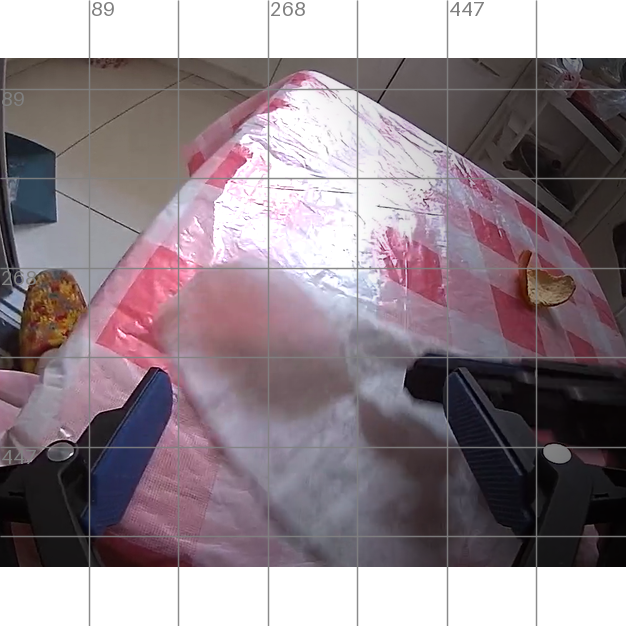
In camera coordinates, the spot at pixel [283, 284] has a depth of 177 millimeters.
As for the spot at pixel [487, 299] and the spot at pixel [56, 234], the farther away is the spot at pixel [56, 234].
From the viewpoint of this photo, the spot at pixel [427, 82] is 1059 millimeters away.
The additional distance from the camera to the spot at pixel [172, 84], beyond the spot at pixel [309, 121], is 780 millimeters.
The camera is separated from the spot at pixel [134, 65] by 1058 millimeters.
